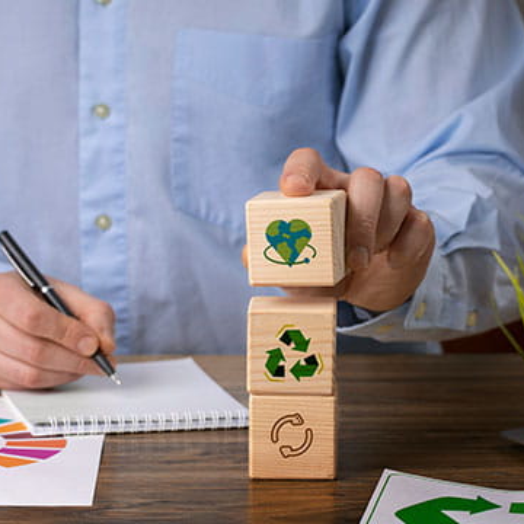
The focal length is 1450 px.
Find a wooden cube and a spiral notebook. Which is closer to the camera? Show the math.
Wooden cube: at (296, 239), depth ≈ 78.2 cm
Spiral notebook: at (131, 402), depth ≈ 92.1 cm
Comparison: 78.2 < 92.1
Closer to the camera: wooden cube
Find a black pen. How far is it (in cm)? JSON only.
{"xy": [45, 291], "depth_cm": 98.4}
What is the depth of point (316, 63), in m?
1.18
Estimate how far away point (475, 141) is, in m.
1.10
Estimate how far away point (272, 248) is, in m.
0.79
